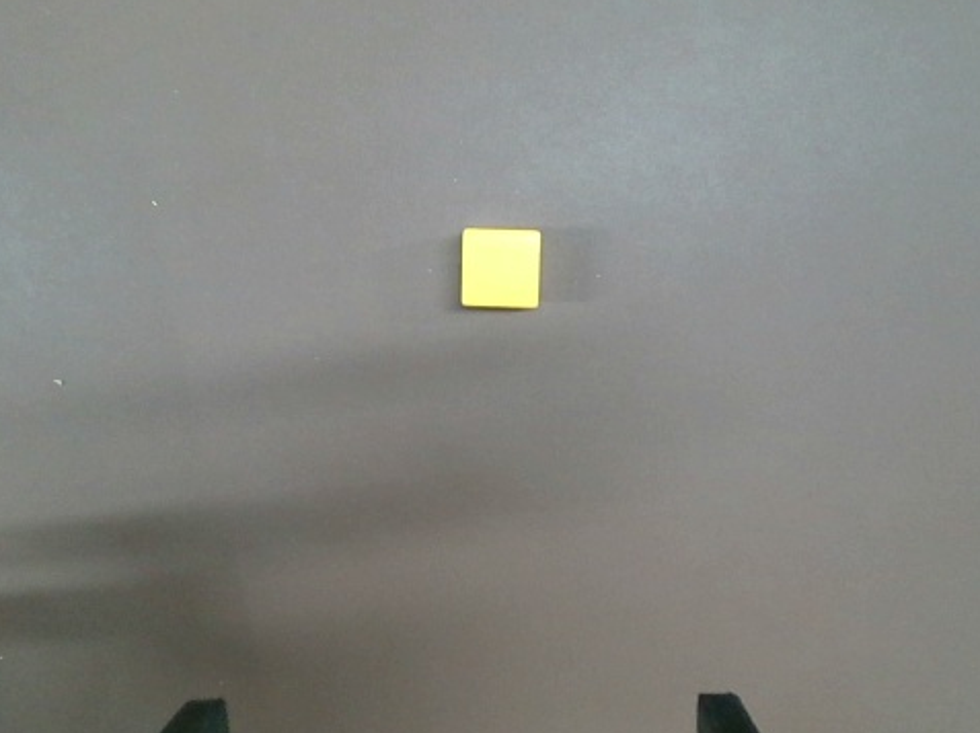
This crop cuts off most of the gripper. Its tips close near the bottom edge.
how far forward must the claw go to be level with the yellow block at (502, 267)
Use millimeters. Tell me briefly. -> Approx. 370 millimetres.
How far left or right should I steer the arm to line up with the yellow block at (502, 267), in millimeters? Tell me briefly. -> Roughly 5 millimetres to the right.
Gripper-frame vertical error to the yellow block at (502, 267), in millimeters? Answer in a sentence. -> Go 117 millimetres up.
